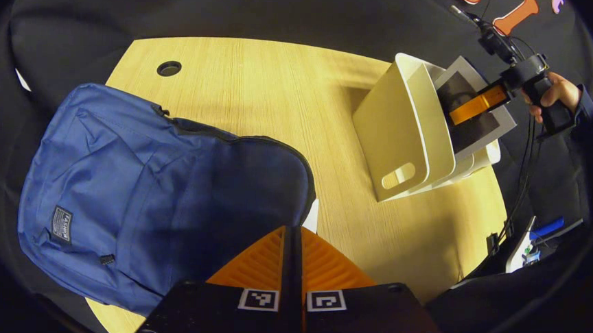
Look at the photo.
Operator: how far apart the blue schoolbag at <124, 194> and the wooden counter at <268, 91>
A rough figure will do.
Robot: 35 cm.
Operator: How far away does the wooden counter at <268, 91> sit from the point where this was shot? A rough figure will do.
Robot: 43 cm.
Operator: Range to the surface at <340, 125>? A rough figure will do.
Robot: 45 cm.
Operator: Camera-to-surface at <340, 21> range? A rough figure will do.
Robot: 44 cm.
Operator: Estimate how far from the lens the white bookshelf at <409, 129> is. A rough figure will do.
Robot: 31 cm.
